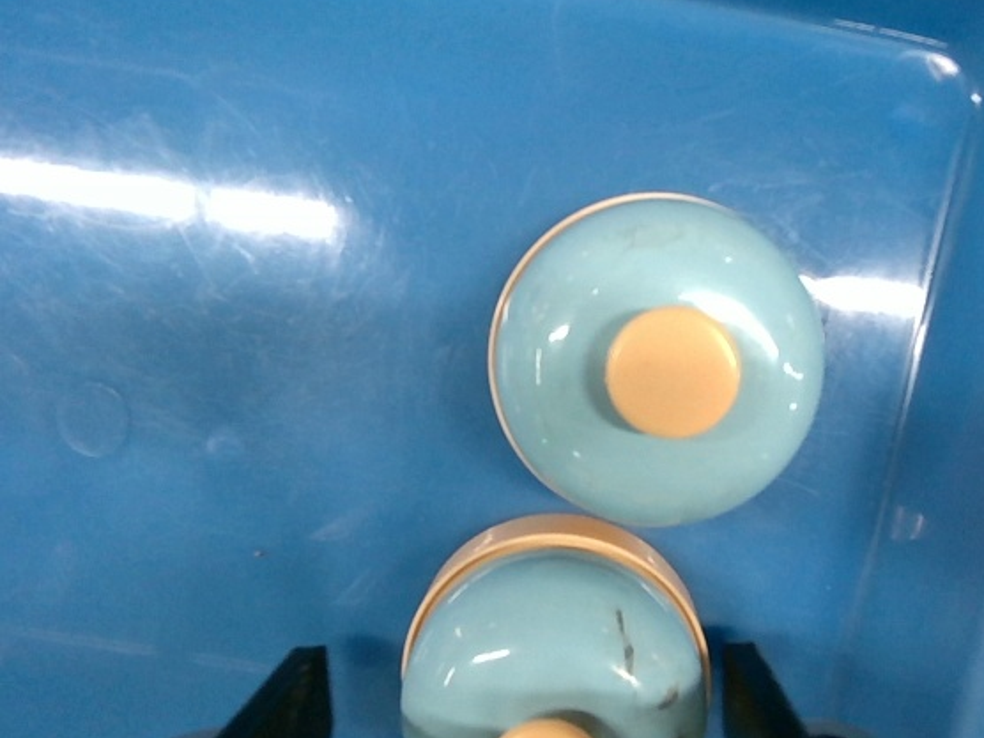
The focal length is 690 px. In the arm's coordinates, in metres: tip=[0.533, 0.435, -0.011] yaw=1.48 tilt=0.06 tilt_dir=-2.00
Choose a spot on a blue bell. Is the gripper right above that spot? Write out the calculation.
Blue bell: pixel (558, 662)
Where the gripper would land: (525, 657)
Gap right in the image ≈ 0.011 m
Gap up in the image ≈ 0.021 m
Image right, in the arm's axes = (cos(yaw), sin(yaw)) = (cos(1.48), sin(1.48)) = (0.091, 0.996)
Image up, in the arm's axes = (-sin(yaw), cos(yaw)) = (-0.996, 0.091)
Move = gap right × image right + gap up × image up = 0.011 × (0.091, 0.996) + 0.021 × (-0.996, 0.091) = (-0.020, 0.013) m
Target = tip + move = (0.533, 0.435) + (-0.020, 0.013) = (0.513, 0.448) m
Length of the move = √((-0.020)² + 0.013²) = 0.024 m
Lined up (within 0.02 m)? 0.024 ≥ 0.02, so no
